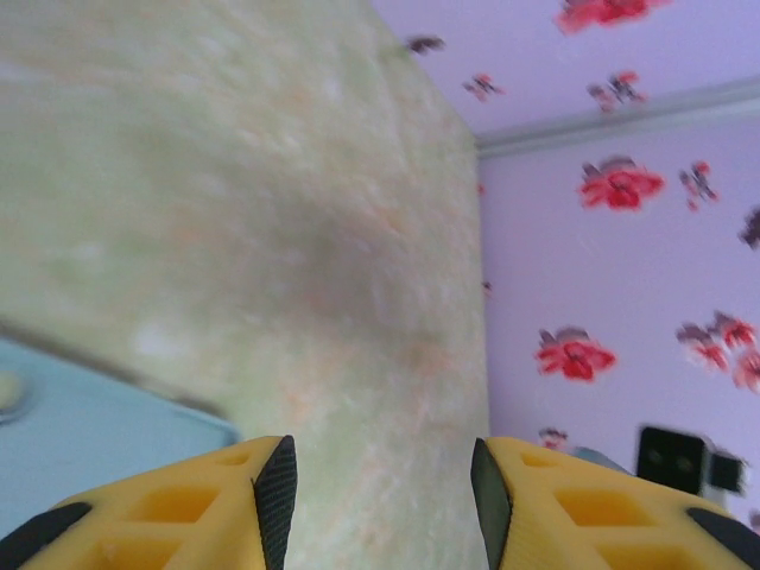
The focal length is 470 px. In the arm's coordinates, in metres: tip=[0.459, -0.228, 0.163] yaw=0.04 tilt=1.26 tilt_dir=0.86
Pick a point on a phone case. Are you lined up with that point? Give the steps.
Phone case: pixel (83, 422)
Going straight down, the gripper lands at: (3, 415)
Offset right in the image ≈ 0.027 m
Offset up in the image ≈ -0.002 m
Image right, in the arm's axes = (cos(yaw), sin(yaw)) = (cos(0.04), sin(0.04)) = (0.999, 0.040)
Image up, in the arm's axes = (-sin(yaw), cos(yaw)) = (-0.040, 0.999)
Move = offset right × image right + offset up × image up = 0.027 × (0.999, 0.040) + (-0.002) × (-0.040, 0.999) = (0.027, -0.001) m
Target = tip + move = (0.459, -0.228) + (0.027, -0.001) = (0.486, -0.229) m
Distance to move = √(0.027² + (-0.001)²) = 0.027 m
Lined up (within 0.02 m)? 0.027 ≥ 0.02, so no
